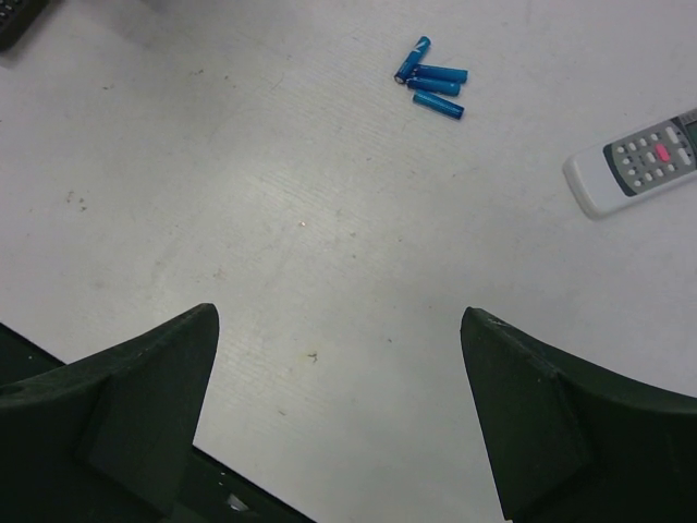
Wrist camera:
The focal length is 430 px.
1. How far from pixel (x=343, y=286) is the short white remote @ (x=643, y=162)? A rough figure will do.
Measured in 3D, the distance from the short white remote @ (x=643, y=162) to pixel (x=343, y=286) is 0.25 meters.
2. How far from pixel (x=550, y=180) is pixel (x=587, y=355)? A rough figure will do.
Measured in 3D, the distance from pixel (x=587, y=355) to pixel (x=550, y=180) is 0.14 meters.
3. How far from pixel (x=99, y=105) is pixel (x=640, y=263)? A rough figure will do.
Measured in 3D, the distance from pixel (x=640, y=263) to pixel (x=99, y=105) is 0.47 meters.
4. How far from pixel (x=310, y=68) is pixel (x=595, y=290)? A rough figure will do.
Measured in 3D, the distance from pixel (x=595, y=290) to pixel (x=310, y=68) is 0.30 meters.
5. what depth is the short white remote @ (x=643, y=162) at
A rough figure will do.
Seen from the camera, the short white remote @ (x=643, y=162) lies at a depth of 0.33 meters.
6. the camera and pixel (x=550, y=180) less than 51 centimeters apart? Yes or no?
yes
